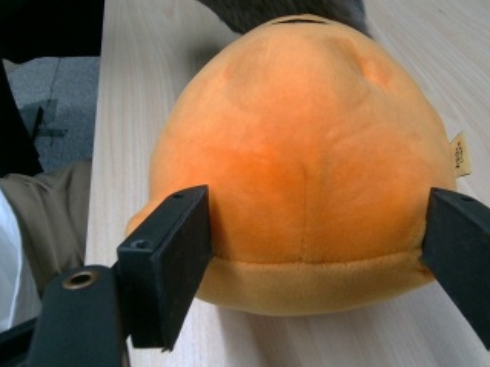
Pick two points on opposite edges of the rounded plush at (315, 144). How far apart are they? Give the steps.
Real span ≈ 10.1 cm
Edges: (260, 312), (354, 31)
Apparent span = sqrt((354 - 260)^2 + (312 - 31)^2) = 296 px
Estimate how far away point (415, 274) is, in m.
0.098
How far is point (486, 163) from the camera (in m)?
0.219
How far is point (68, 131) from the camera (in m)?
1.213
